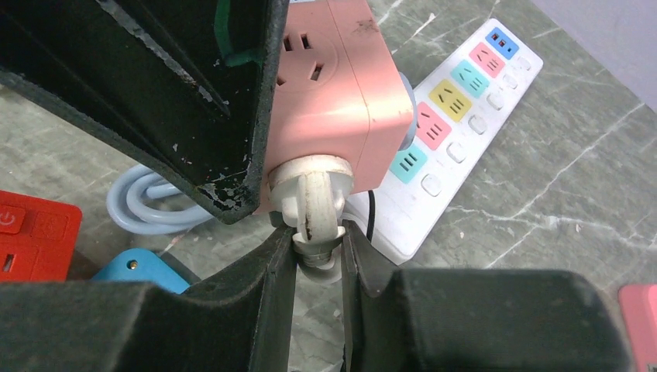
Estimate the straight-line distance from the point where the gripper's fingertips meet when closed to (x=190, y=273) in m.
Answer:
0.123

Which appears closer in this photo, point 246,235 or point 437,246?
point 246,235

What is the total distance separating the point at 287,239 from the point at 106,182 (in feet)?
0.581

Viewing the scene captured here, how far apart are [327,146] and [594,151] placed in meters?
0.410

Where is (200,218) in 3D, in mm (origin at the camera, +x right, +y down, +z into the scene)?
(-87, 22, 218)

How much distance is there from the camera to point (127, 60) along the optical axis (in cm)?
7.0

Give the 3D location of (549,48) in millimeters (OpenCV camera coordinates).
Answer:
(276, -175, 427)

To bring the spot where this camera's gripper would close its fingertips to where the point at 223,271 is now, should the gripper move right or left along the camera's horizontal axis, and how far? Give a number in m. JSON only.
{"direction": "left", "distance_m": 0.023}

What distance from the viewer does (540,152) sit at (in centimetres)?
35.7

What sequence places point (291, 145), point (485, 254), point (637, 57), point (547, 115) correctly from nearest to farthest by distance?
1. point (291, 145)
2. point (485, 254)
3. point (547, 115)
4. point (637, 57)

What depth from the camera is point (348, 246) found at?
109 millimetres

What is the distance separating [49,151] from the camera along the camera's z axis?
0.733ft

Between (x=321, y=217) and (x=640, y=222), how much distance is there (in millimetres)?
425

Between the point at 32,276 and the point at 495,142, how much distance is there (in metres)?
0.370

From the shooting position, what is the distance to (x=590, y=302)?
0.033 meters

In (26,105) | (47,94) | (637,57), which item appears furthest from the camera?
(637,57)

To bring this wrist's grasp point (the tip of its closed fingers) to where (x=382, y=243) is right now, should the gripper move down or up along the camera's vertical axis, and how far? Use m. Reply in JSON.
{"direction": "down", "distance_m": 0.026}

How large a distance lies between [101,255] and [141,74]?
0.188m

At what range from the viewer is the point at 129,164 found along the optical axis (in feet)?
0.771

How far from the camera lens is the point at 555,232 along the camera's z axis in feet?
1.070

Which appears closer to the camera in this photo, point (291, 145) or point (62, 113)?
point (62, 113)

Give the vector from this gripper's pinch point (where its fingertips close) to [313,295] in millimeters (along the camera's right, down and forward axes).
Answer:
(-9, 61, 91)

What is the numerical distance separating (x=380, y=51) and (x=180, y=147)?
71 millimetres

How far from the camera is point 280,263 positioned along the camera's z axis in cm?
10.2

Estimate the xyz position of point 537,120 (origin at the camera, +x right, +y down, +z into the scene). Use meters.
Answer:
(0.227, -0.072, 0.374)

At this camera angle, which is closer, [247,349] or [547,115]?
[247,349]

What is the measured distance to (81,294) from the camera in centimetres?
3.3
